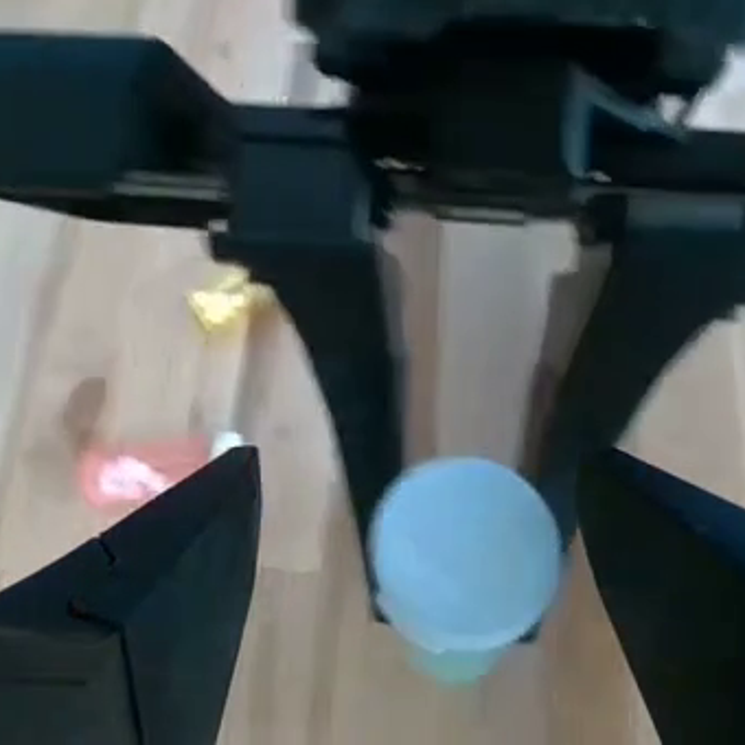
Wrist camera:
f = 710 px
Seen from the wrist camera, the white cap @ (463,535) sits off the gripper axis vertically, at 0.8 centimetres down.
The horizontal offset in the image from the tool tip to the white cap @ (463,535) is 0.4 centimetres right.
